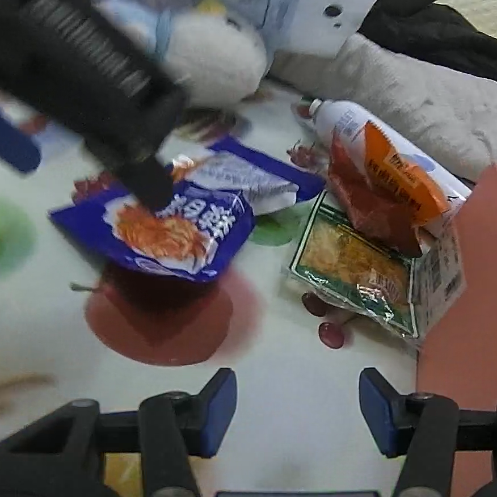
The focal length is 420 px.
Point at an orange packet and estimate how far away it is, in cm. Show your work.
Position in the image: (387, 170)
Opposite edges: (364, 144), (439, 216)
Span in pixels = sqrt((439 - 364)**2 + (216 - 144)**2) = 104 px
Real span ~ 8.8 cm
Depth = focal length * real span / span in pixels = 420 * 8.8 / 104 = 35.5 cm
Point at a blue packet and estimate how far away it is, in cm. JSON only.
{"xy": [192, 241], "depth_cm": 25.5}
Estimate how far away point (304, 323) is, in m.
0.265
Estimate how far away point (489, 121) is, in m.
0.561
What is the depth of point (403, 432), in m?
0.090
